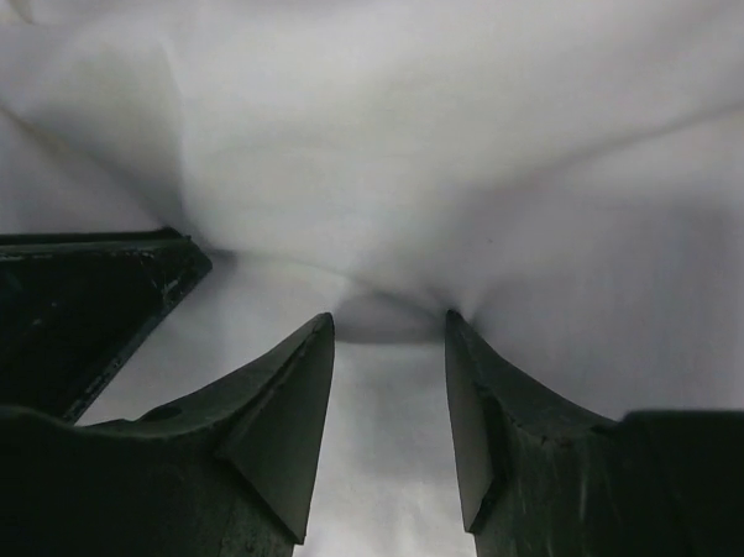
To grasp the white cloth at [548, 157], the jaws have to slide right.
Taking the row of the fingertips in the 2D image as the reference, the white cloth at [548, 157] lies above it.
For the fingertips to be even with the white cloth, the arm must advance 0.019 m.
